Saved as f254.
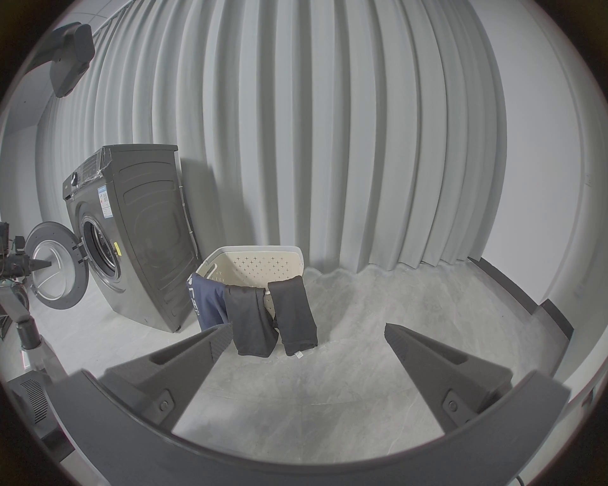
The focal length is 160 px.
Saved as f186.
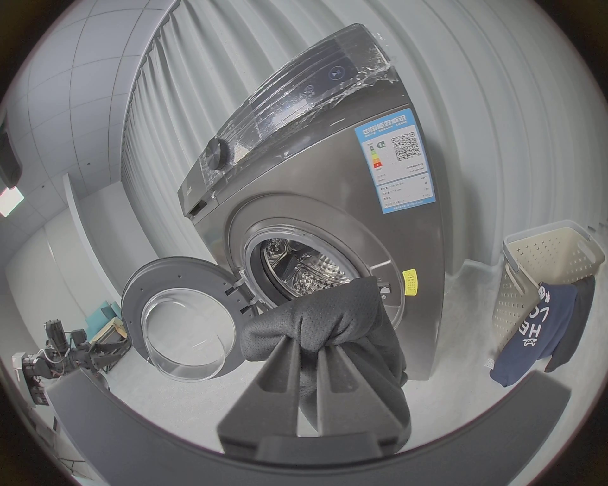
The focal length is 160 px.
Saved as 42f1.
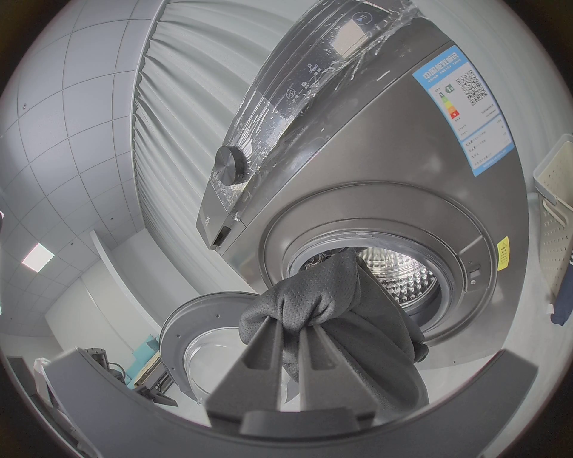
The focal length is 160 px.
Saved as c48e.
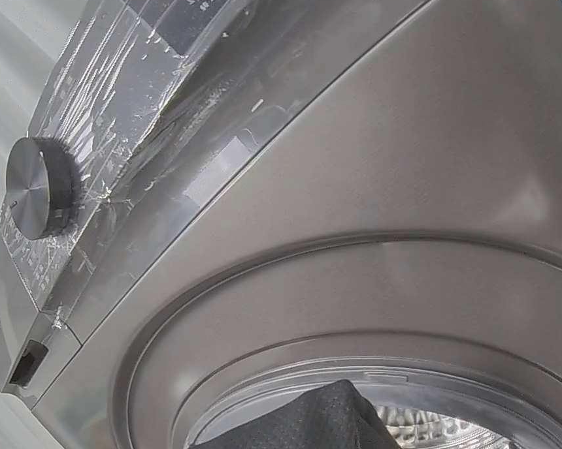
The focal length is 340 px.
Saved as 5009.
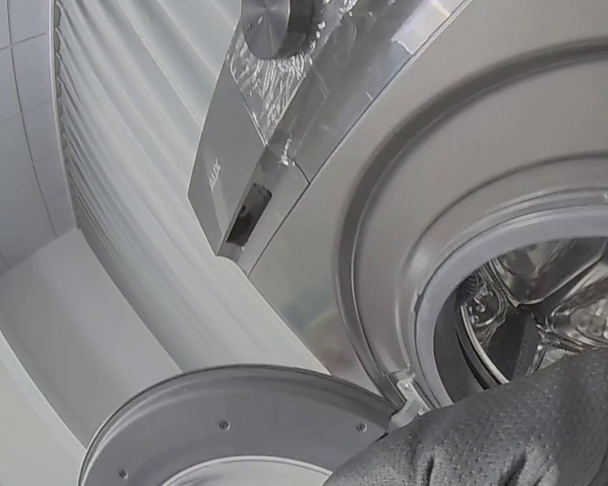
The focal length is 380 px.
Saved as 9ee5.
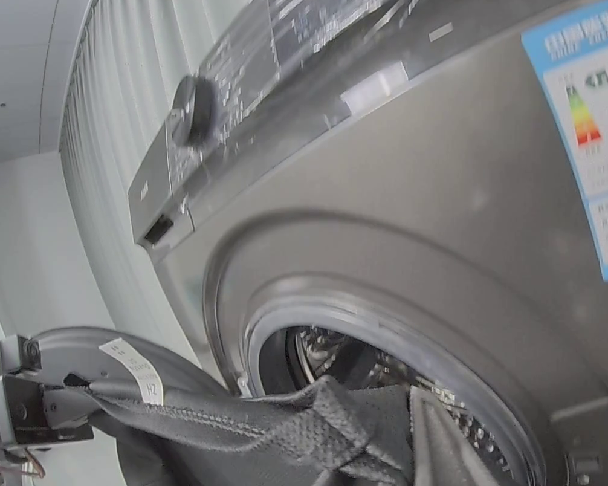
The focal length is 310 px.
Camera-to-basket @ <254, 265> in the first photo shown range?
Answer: 746 mm
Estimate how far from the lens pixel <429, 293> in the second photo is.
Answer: 223 mm
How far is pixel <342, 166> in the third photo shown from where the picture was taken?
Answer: 156 mm
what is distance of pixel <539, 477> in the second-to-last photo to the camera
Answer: 51 mm
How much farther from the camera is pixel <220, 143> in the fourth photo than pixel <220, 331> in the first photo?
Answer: 59 mm
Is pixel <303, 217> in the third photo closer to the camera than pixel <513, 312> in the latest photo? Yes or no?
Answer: no
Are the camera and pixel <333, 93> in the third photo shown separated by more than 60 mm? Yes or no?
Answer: yes
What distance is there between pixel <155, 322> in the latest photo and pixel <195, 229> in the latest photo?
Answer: 2426 mm
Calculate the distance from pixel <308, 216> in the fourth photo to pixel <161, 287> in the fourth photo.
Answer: 89 mm
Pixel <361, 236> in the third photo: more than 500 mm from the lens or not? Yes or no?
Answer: no
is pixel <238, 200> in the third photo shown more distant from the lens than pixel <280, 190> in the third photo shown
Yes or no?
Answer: yes
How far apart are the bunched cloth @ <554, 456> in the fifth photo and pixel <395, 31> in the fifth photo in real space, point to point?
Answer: 190 mm
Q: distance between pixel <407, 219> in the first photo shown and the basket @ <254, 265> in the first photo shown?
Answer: 948 mm
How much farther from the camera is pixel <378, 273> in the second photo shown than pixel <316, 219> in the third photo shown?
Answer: 37 mm
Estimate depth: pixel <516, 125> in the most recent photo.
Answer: 105 mm
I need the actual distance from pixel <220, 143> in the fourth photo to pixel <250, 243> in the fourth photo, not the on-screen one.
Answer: 45 mm
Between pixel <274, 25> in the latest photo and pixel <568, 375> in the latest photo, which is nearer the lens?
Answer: pixel <568, 375> in the latest photo
